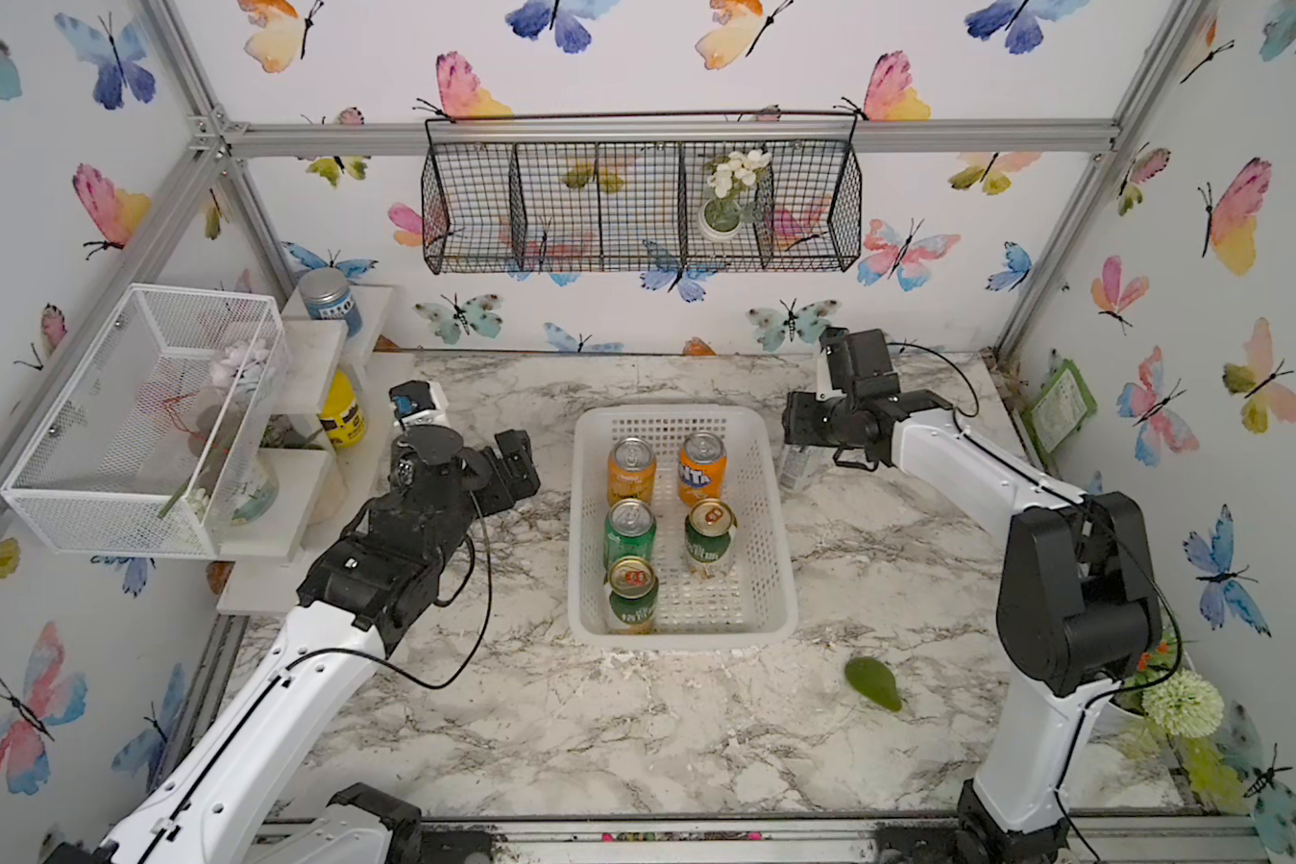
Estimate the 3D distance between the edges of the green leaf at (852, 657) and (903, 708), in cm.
7.6
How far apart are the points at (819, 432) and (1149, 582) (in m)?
0.389
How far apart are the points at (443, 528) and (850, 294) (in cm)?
81.4
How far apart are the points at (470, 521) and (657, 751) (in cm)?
38.3
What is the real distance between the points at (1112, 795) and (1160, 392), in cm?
48.3
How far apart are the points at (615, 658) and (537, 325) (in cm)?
57.8
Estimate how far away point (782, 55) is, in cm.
90.1
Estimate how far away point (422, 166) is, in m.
0.916
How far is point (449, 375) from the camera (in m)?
1.205
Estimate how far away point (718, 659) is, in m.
0.901
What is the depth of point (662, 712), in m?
0.863
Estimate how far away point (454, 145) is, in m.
0.944
